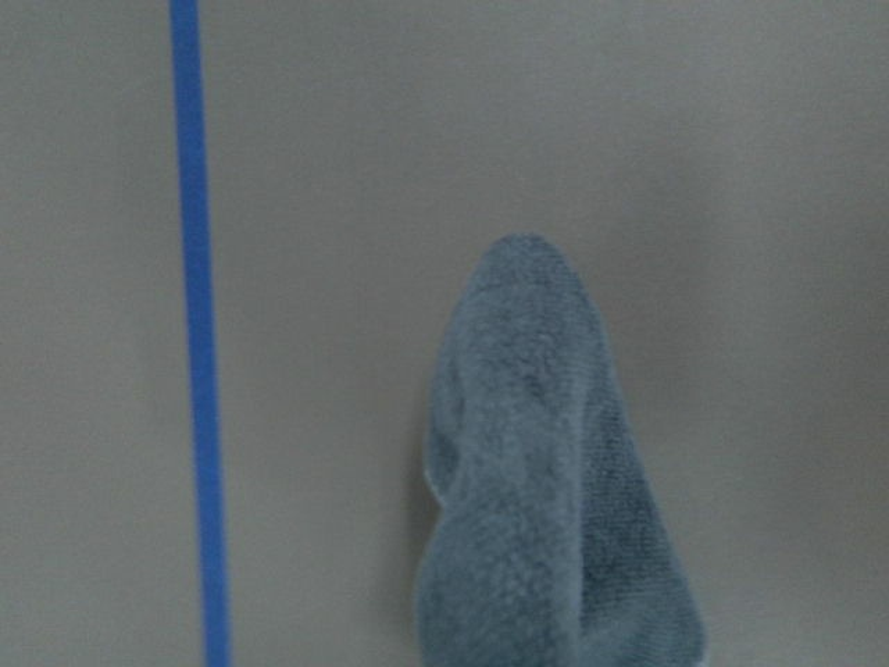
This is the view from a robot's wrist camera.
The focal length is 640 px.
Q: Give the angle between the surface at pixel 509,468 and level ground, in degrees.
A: Approx. 47 degrees.
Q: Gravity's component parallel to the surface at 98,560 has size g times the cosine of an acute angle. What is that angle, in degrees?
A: Approx. 90 degrees.
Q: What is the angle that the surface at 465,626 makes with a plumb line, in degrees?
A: Approx. 43 degrees.
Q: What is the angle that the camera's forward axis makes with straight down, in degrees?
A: Approx. 6 degrees.
